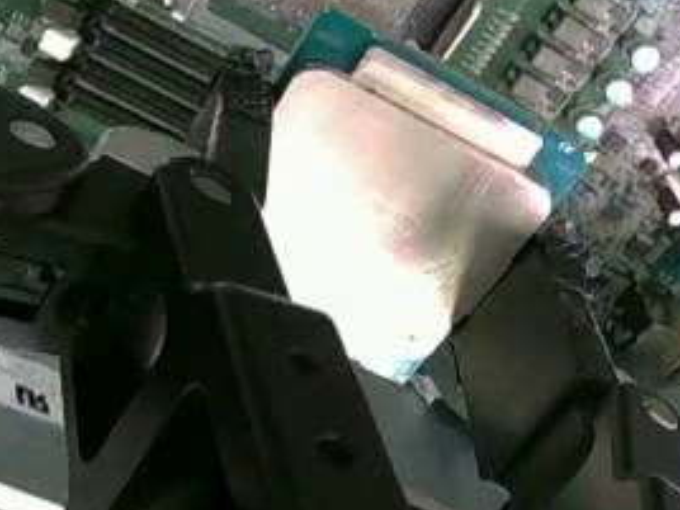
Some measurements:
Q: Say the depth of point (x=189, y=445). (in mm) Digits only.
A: 88
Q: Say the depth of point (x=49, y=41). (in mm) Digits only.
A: 281
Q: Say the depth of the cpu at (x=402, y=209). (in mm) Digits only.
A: 147
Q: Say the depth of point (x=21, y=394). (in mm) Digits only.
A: 229
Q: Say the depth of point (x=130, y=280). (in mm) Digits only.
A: 105
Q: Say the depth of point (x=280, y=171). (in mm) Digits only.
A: 143
